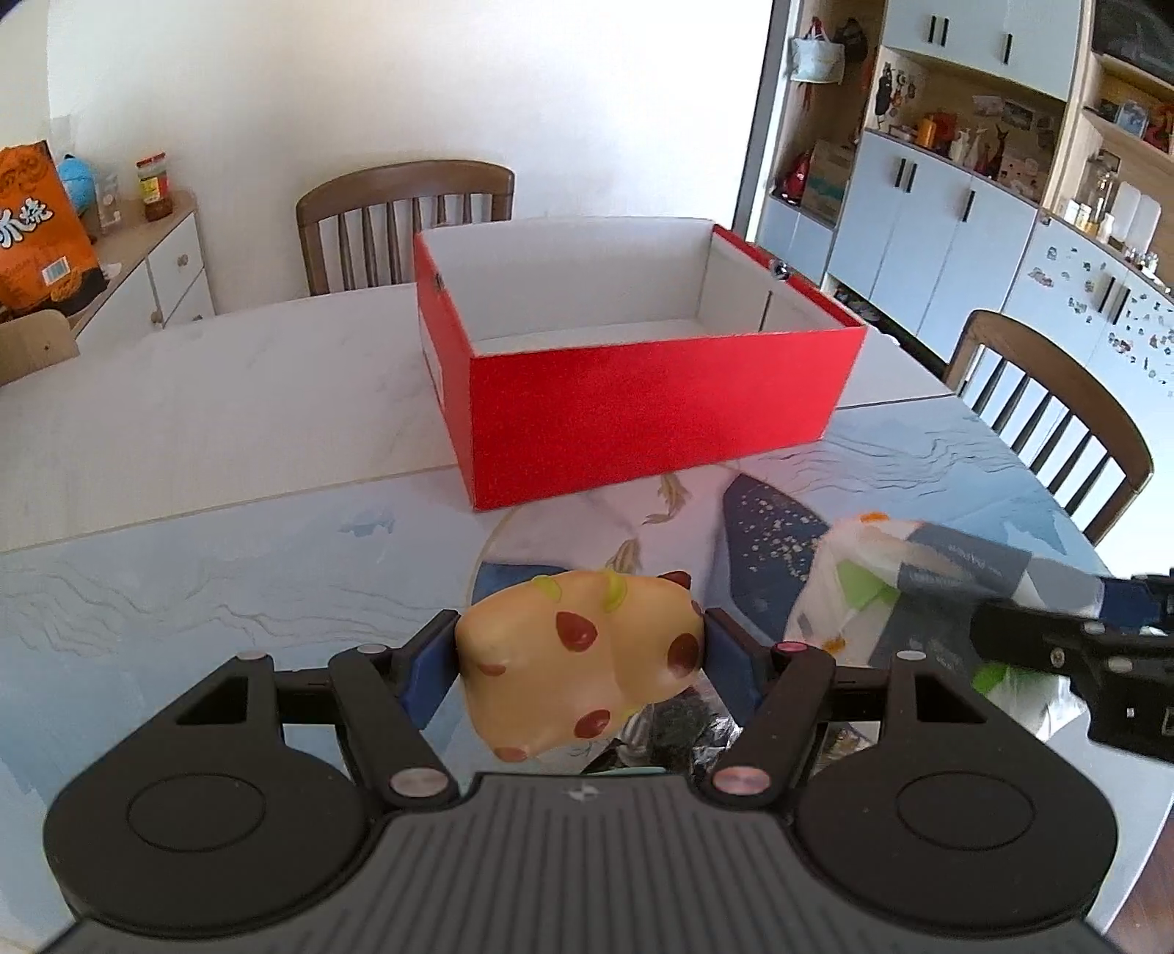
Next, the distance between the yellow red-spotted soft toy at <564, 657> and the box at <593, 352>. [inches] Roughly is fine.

7 inches

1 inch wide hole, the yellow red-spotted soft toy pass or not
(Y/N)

N

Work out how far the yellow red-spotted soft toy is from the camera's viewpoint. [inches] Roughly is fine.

5 inches

